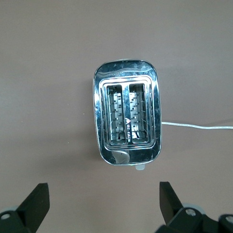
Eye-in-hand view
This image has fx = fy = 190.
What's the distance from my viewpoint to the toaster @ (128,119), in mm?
Close to 442 millimetres.

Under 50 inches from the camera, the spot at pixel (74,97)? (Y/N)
Y

